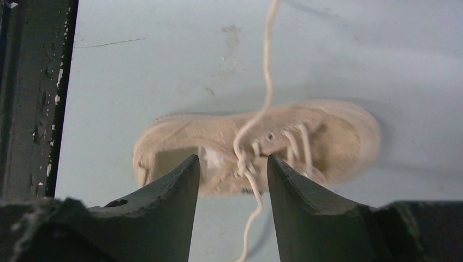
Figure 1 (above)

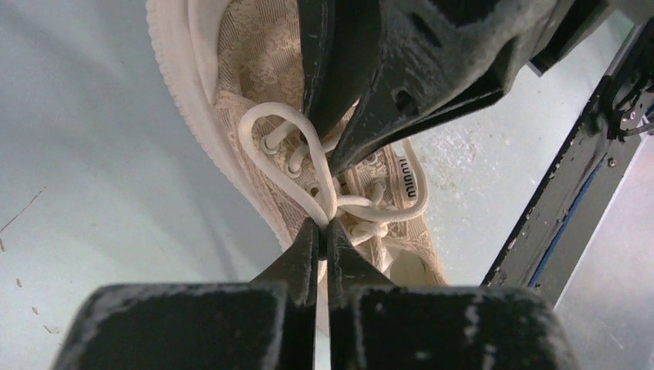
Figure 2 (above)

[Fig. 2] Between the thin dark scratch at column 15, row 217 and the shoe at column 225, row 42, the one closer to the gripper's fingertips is the shoe.
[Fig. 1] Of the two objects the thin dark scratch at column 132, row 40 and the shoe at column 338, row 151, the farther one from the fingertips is the thin dark scratch.
